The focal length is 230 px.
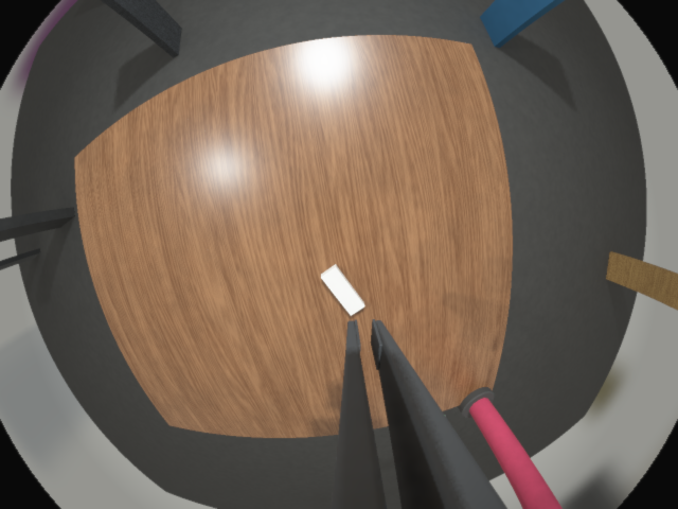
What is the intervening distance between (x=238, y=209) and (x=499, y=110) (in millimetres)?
1446

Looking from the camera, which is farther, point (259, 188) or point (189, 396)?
point (189, 396)

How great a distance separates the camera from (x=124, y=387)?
1280 millimetres

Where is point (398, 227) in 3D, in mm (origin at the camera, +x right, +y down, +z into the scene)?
(84, -38, 321)

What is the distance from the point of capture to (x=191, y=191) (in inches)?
11.67

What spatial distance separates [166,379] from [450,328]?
1.965 feet

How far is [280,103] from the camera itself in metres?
0.28

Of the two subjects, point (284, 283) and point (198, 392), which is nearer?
point (284, 283)

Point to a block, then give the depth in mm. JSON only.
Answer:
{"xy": [342, 290], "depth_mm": 319}

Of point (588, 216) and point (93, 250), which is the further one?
point (588, 216)

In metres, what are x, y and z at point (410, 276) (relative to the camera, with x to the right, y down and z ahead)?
(0.107, 0.032, 0.337)

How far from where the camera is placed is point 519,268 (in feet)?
3.76

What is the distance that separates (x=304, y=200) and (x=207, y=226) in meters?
0.15

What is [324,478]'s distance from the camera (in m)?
1.56

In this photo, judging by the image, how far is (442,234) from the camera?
325mm

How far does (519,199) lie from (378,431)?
182.5cm

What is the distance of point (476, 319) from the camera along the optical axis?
361 millimetres

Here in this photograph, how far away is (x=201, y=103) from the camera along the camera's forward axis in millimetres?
266
